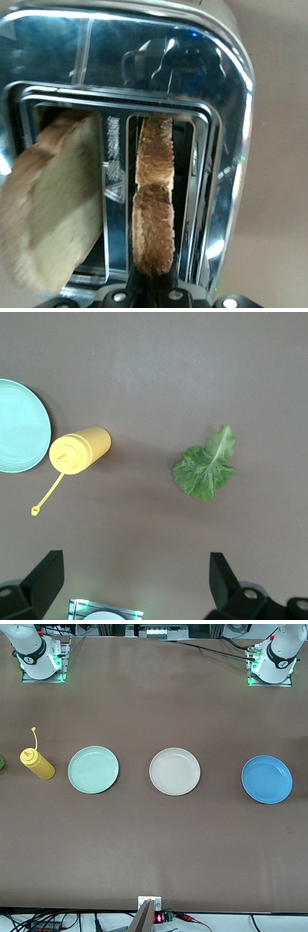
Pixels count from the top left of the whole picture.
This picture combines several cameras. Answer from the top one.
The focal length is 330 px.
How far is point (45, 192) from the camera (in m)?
0.174
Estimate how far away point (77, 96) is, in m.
0.172
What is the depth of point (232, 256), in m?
0.473
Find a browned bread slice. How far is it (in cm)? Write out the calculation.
Position in the image: (154, 210)
Edges: (133, 197), (171, 197)
Apparent span = 171 - 133 = 38 px
True span ≈ 1.6 cm
Depth = focal length * true span / apparent span = 330 * 1.6 / 38 = 13.9 cm
